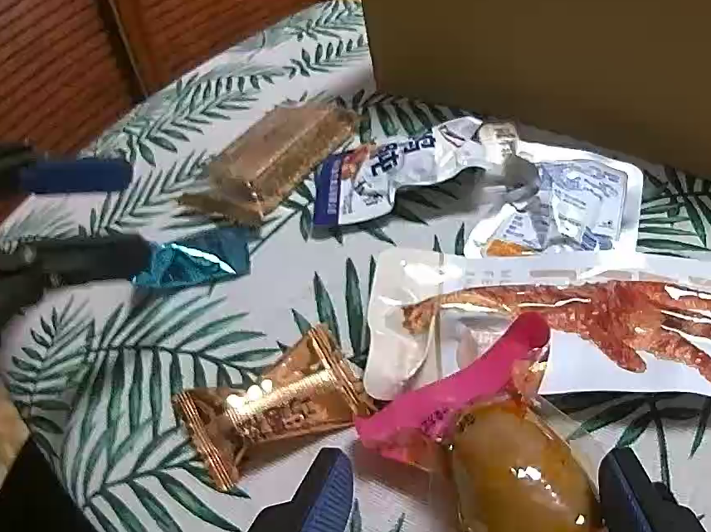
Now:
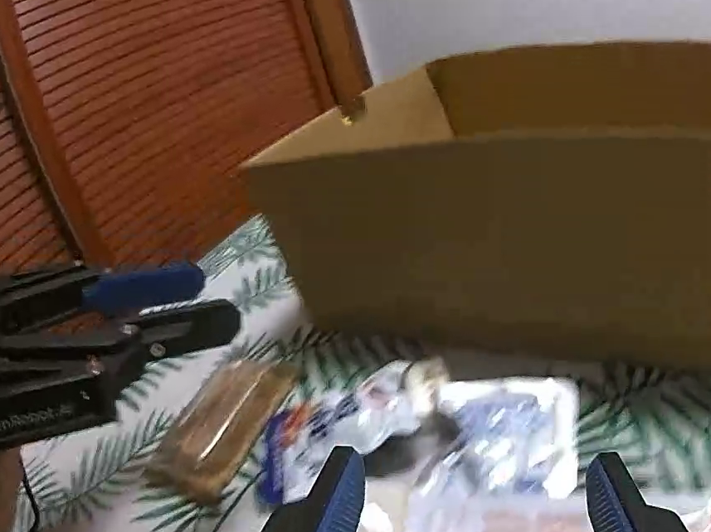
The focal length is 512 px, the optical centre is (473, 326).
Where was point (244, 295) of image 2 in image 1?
[303, 63]
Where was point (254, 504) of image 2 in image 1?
[299, 229]
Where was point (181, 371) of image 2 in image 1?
[229, 119]
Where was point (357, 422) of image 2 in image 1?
[430, 153]
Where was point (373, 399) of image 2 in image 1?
[447, 140]
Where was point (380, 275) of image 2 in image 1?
[469, 39]
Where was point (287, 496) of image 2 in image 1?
[340, 220]
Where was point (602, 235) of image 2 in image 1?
[701, 38]
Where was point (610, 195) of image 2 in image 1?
out of view
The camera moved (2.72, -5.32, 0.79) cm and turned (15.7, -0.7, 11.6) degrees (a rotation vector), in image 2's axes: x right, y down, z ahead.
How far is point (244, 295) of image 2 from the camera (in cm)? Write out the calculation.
In image 1: (303, 63)
Lens distortion: too large to triangulate
Depth ≈ 39.7 cm
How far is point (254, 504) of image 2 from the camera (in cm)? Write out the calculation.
In image 1: (299, 229)
Lens distortion: too large to triangulate
Depth ≈ 22.6 cm
